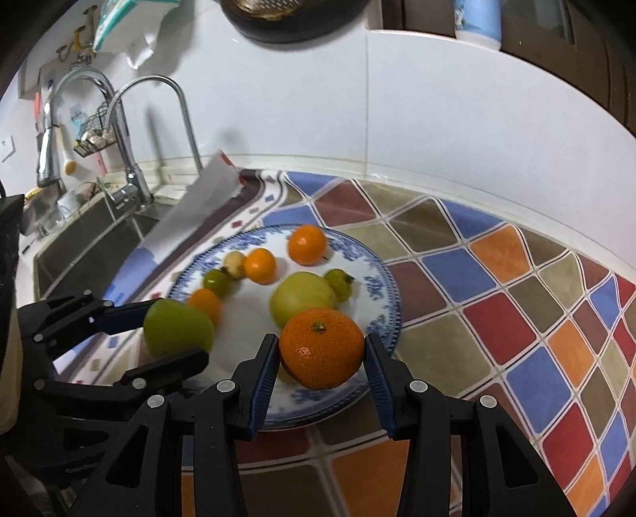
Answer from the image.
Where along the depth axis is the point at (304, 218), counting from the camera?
31.8 cm
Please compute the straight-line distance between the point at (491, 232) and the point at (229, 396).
30.4 cm
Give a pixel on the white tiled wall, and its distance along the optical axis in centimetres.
(456, 131), 21.8 cm
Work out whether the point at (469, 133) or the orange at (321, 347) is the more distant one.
The point at (469, 133)
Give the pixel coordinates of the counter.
(516, 286)
